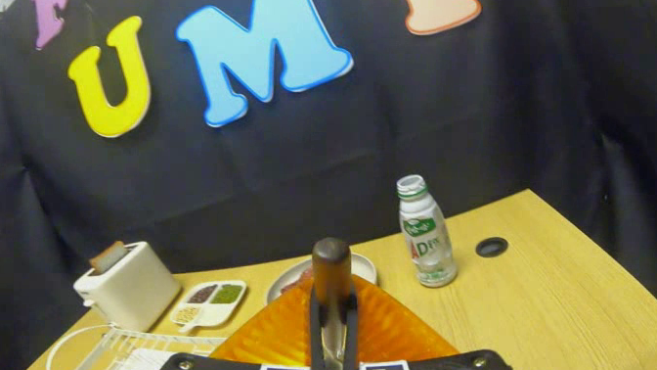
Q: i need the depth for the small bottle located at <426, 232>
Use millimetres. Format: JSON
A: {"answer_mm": 384}
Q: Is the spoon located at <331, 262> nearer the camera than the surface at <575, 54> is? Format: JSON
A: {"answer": true}
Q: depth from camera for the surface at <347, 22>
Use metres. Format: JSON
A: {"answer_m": 0.548}
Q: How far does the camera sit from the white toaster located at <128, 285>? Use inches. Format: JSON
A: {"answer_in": 21.1}
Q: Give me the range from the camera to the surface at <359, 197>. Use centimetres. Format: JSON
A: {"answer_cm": 65.9}
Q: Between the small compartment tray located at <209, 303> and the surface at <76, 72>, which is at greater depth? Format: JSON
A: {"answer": "surface at <76, 72>"}
